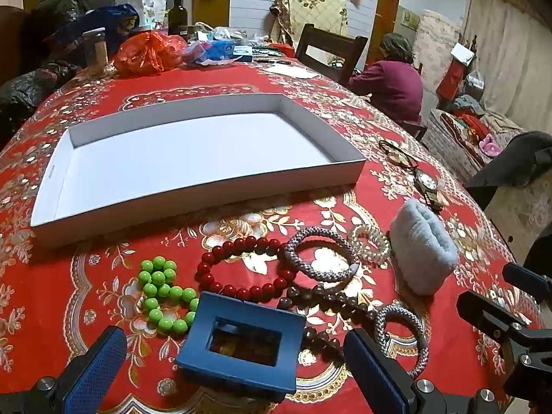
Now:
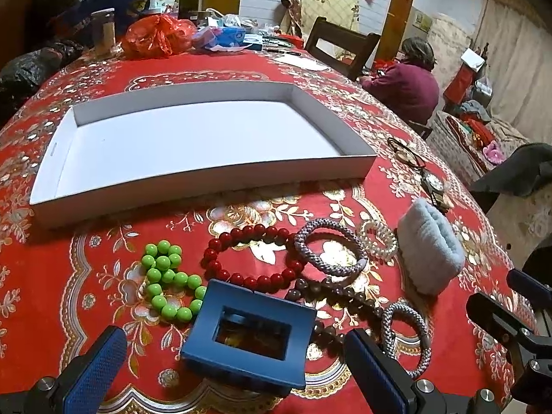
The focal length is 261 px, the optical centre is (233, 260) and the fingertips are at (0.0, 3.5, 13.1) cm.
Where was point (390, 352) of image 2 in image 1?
[384, 354]
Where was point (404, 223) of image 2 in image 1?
[396, 225]
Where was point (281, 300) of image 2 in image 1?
[272, 309]
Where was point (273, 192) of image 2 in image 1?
[265, 203]
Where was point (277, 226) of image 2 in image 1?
[268, 237]
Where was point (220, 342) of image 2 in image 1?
[214, 351]
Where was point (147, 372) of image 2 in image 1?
[146, 382]
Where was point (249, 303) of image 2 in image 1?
[240, 313]
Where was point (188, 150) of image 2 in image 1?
[182, 165]
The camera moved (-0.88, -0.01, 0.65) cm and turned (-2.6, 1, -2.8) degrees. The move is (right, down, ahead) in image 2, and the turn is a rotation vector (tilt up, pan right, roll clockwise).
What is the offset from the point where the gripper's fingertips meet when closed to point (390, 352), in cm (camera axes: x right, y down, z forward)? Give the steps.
Same point in image 1: (384, 354)
Lens distortion: too large to triangulate
Depth ≈ 14.1 cm
Right of the camera ≈ 10.2 cm
Down from the camera ≈ 6.0 cm
Offset = (right, down, depth) - fingertips = (10.2, 6.0, 14.1) - (0.0, 3.5, 13.1) = (10.2, 2.5, 1.0) cm
Would closing now pinch that exact spot? no
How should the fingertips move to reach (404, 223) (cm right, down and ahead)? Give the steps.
Same point in image 1: (396, 225)
Lens distortion: too large to triangulate
Depth ≈ 20.0 cm
Right of the camera ≈ 15.6 cm
Down from the camera ≈ -3.4 cm
Offset = (right, down, depth) - fingertips = (15.6, -3.4, 20.0) - (0.0, 3.5, 13.1) = (15.6, -6.9, 6.9) cm
Would closing now pinch that exact spot? no
